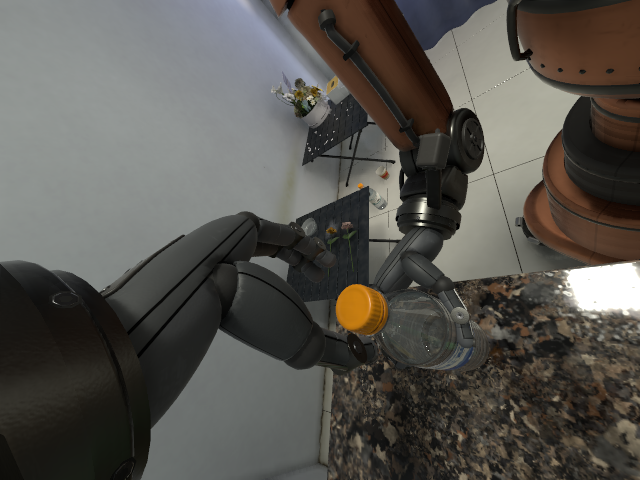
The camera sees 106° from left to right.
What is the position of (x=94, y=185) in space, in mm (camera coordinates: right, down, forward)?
(-849, -205, 903)

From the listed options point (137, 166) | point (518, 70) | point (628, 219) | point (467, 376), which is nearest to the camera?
point (467, 376)

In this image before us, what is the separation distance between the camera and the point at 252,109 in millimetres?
1595

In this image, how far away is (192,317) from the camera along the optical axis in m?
0.062

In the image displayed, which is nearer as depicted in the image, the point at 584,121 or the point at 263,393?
the point at 584,121

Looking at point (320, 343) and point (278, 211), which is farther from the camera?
point (278, 211)

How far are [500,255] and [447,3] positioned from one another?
1915mm

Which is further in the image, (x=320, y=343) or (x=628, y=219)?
(x=628, y=219)

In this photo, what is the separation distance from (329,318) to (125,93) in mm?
1602

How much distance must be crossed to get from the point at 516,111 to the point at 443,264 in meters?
0.906

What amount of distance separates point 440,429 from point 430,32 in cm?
257.7

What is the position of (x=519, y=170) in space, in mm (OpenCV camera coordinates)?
(962, -335, 1156)

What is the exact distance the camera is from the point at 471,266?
1.143 meters

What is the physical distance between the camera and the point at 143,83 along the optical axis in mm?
1125

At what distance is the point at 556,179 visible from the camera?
0.631m

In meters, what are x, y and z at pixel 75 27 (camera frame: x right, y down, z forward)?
(-1.003, -0.871, 0.983)

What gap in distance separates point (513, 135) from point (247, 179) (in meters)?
1.453

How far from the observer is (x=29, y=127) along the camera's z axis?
32.11 inches

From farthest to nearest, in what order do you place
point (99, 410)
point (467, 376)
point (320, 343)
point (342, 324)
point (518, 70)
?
1. point (518, 70)
2. point (467, 376)
3. point (342, 324)
4. point (320, 343)
5. point (99, 410)

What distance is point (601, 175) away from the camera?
1.637 ft

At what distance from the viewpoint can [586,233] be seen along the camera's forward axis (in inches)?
25.26

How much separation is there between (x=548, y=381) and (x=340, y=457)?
279mm

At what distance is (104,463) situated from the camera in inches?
1.43
